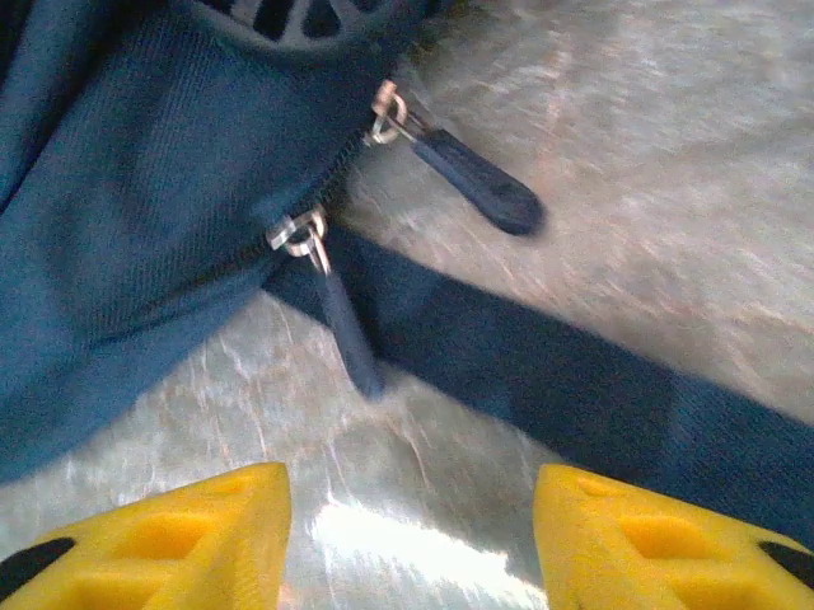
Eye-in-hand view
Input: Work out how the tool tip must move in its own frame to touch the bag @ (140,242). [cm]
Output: Move the gripper 5.3 cm left, 4.1 cm up and 2.2 cm forward.
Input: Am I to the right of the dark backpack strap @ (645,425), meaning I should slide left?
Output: no
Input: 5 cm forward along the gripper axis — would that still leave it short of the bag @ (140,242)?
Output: no
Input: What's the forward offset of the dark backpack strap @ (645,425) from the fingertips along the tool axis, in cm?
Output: 0.5 cm.
